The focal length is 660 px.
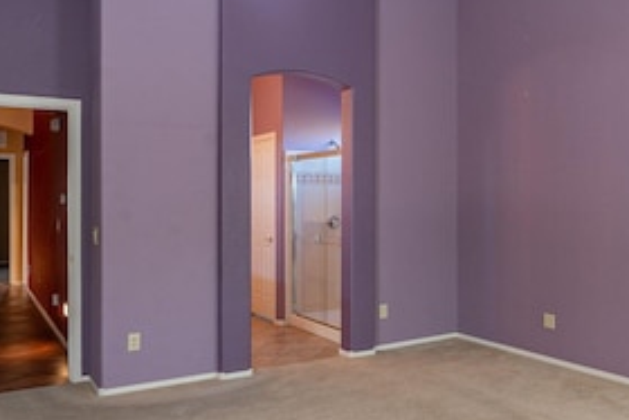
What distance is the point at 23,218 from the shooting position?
10.0 meters

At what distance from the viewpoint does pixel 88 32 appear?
191 inches

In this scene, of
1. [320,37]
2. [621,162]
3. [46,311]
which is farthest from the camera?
[46,311]

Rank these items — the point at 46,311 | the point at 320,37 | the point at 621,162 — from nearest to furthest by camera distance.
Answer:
1. the point at 621,162
2. the point at 320,37
3. the point at 46,311

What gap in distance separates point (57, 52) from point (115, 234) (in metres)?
1.31

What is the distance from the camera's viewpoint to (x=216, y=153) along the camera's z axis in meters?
4.86

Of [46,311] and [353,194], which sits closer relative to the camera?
[353,194]

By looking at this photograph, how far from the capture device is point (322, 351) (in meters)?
5.57

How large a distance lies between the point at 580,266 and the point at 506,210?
2.73 feet

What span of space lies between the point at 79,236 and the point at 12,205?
5977 millimetres

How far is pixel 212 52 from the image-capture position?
15.8 ft

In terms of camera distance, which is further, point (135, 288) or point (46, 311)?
point (46, 311)

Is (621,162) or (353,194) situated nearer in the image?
(621,162)

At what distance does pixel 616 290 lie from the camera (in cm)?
445

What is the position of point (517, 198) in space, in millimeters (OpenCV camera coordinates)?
(1675, -91, 5207)

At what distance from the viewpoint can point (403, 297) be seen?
220 inches

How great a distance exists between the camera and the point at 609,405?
398 cm

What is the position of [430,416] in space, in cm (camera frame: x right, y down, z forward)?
(71, 124, 392)

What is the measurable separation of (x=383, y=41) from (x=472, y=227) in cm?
176

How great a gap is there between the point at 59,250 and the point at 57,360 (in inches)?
42.2

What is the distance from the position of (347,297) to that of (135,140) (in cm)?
201

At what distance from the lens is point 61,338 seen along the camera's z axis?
637cm

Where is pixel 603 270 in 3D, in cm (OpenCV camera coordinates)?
(211, 44, 455)
